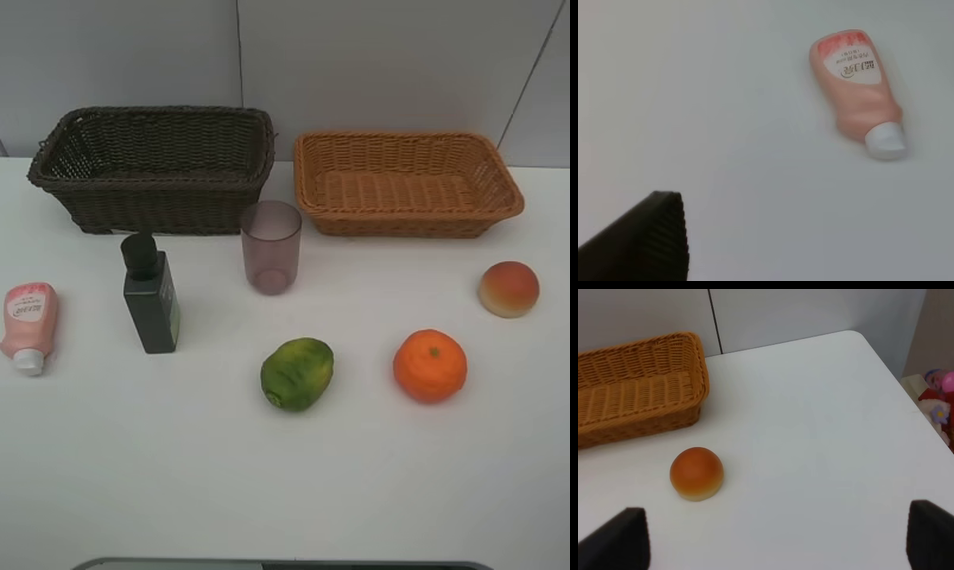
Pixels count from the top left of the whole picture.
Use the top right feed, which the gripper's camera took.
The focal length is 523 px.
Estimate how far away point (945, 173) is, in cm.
39.2
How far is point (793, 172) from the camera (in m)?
0.390
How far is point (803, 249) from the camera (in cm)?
35.6
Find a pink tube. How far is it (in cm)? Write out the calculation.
Pixel: (859, 95)
Endpoints: (833, 110), (889, 87)
Size in pixels = √((889 − 833)² + (110 − 87)²) = 61 px
Physical size ≈ 4.8 cm
Depth = focal length × physical size ÷ size in pixels = 523 × 4.8 ÷ 61 = 41.2 cm
